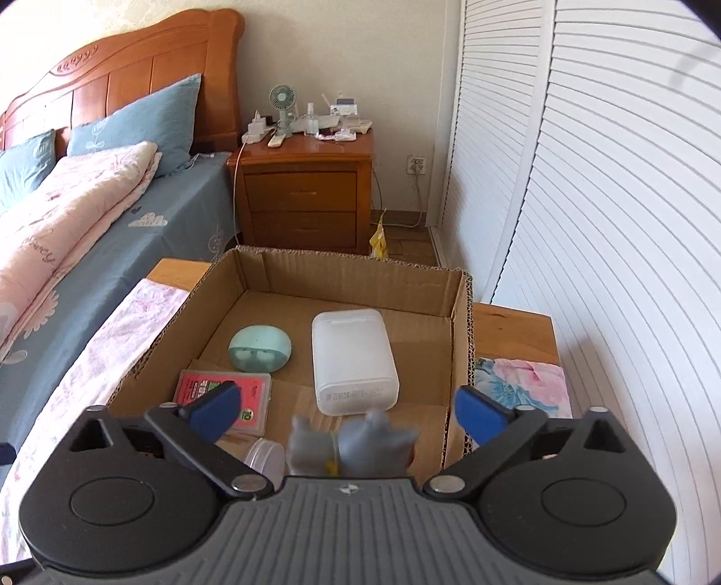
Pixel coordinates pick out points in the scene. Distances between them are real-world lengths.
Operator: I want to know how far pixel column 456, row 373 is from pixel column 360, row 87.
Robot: 50.4 inches.
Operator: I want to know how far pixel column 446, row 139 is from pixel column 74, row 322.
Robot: 55.6 inches.
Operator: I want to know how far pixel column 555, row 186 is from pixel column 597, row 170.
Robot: 4.8 inches.
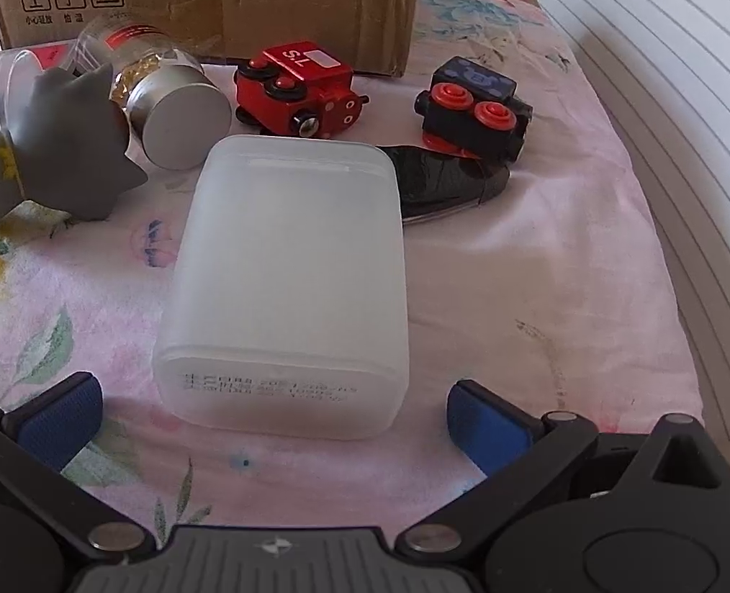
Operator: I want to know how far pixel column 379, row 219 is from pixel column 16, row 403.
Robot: 4.8 inches.
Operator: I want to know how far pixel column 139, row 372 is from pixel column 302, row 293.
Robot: 2.4 inches.
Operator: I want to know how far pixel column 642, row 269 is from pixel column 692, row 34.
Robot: 11.4 inches.
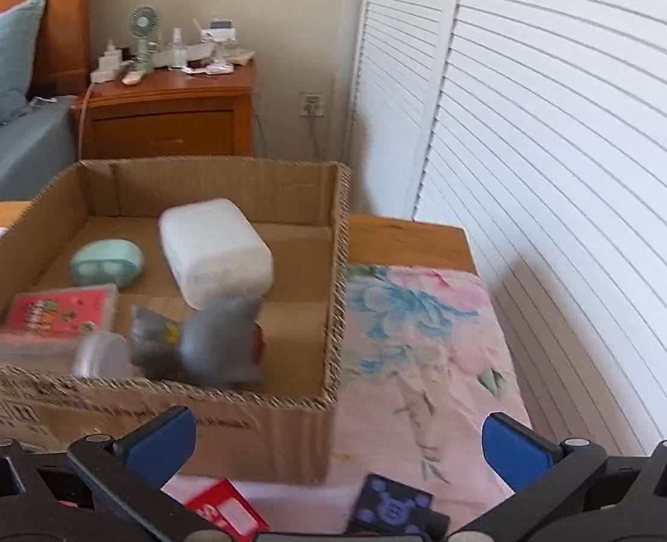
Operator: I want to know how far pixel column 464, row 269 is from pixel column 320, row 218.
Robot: 5.4 inches.
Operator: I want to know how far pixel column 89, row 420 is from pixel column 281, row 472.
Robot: 3.9 inches.
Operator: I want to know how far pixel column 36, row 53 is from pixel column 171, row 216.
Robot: 46.1 inches.
